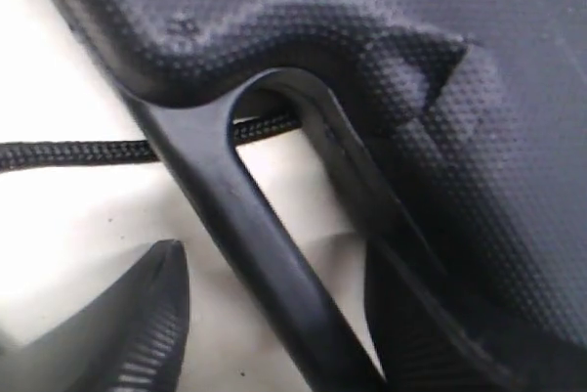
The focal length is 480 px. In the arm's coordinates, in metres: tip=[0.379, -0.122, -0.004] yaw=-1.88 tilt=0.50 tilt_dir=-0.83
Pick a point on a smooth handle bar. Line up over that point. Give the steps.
Smooth handle bar: pixel (254, 246)
Where the gripper would land: (279, 293)
Gap right in the picture ≈ -0.012 m
Gap up in the picture ≈ 0.014 m
Picture right, in the arm's axes = (cos(yaw), sin(yaw)) = (cos(-1.88), sin(-1.88)) = (-0.304, -0.953)
Picture up, in the arm's axes = (-sin(yaw), cos(yaw)) = (0.953, -0.304)
Move = gap right × picture right + gap up × picture up = -0.012 × (-0.304, -0.953) + 0.014 × (0.953, -0.304) = (0.017, 0.007) m
Target = tip + move = (0.379, -0.122) + (0.017, 0.007) = (0.396, -0.115) m
Length of the move = √(0.017² + 0.007²) = 0.018 m
Already lined up (within 0.02 m)? 0.018 < 0.02, so yes
